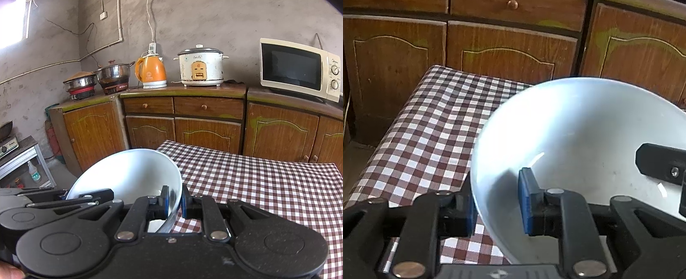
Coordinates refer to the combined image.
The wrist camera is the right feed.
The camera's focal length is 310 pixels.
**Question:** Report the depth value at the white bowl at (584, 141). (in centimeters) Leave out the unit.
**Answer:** 18.4

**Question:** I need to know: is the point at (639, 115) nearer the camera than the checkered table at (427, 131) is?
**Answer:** yes

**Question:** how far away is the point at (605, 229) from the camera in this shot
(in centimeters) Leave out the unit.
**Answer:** 9.4

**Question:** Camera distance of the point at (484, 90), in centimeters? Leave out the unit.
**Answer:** 69.1

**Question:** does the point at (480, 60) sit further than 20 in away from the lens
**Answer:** yes

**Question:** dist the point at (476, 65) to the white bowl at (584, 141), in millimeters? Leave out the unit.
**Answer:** 729

